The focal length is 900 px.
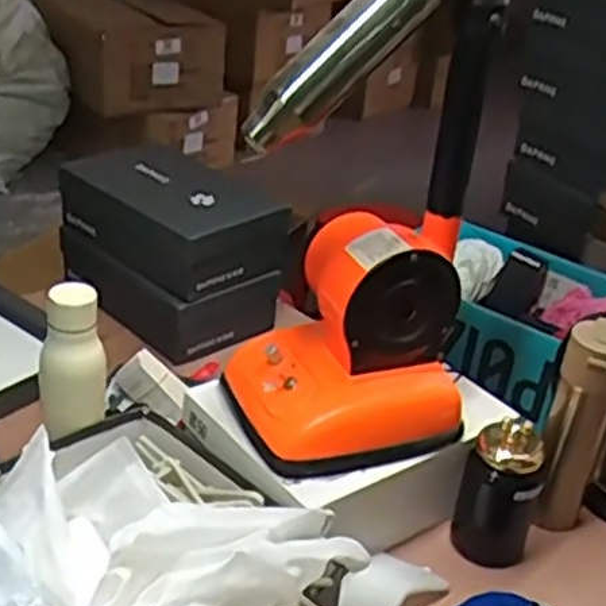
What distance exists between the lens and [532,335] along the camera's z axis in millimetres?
1077

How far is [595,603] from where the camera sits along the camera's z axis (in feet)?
2.93

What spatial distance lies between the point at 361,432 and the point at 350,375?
0.06 m

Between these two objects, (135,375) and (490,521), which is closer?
(490,521)

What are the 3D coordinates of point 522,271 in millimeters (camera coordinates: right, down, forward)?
(303, -43, 1246)

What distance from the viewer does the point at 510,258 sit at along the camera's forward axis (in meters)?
1.24

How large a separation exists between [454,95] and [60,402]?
1.593 ft

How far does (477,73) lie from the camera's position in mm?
769

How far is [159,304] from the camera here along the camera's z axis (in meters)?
1.17

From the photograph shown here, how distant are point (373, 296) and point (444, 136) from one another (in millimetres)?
156

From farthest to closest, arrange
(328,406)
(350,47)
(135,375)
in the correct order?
(135,375) → (328,406) → (350,47)

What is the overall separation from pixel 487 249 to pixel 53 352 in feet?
2.04

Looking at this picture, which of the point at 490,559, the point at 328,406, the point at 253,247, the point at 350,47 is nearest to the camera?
the point at 350,47

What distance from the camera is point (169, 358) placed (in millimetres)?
1213

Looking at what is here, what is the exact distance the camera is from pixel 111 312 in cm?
126.3

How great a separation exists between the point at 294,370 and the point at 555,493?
32.5cm

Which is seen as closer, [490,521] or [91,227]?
[490,521]

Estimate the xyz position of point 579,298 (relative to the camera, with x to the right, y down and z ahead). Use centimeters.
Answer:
(37.8, -0.5, 123.4)

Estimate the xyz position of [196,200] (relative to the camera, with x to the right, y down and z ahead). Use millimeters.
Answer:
(-141, -135, 1185)

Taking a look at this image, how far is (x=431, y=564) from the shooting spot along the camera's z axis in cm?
92.4

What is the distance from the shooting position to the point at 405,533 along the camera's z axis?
950mm

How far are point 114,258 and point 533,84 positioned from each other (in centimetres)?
68.6
